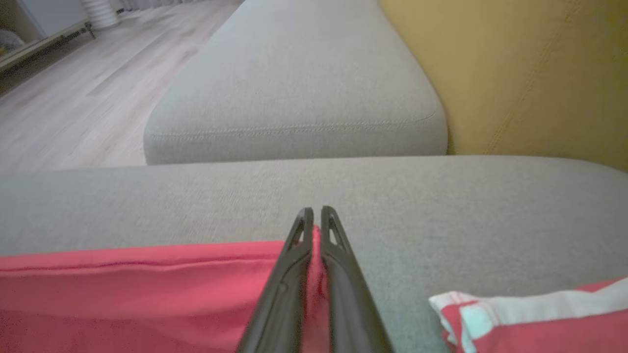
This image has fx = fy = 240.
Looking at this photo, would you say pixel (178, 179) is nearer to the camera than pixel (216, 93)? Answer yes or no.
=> yes
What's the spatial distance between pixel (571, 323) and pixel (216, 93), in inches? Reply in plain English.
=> That's roughly 19.8 in.
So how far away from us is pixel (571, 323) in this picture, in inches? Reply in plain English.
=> Maybe 4.7 in.
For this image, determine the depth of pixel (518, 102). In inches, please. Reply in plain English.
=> Depth: 12.3 in.
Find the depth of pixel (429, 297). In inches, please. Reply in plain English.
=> Around 6.4 in.
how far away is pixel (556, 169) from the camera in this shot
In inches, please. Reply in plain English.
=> 10.2 in or so.
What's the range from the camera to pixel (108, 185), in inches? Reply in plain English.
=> Its depth is about 10.7 in.
